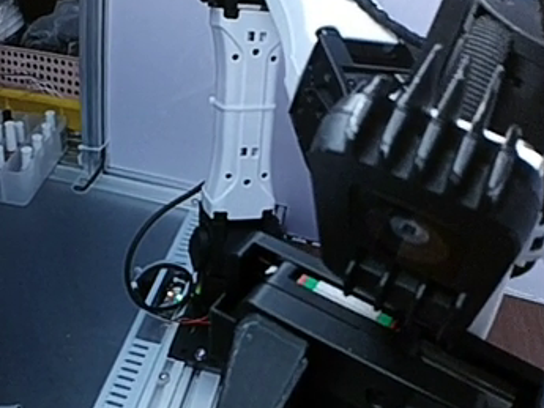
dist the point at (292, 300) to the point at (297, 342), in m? I get 0.014 metres.
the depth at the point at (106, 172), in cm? It's 78.0 centimetres away.
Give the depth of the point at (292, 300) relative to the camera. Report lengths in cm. Depth: 13.8 centimetres.
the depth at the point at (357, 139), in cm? 7.4 centimetres, roughly.
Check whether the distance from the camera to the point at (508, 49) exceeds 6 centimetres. Yes.
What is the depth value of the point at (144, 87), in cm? The camera is 70.9 centimetres from the point at (144, 87).
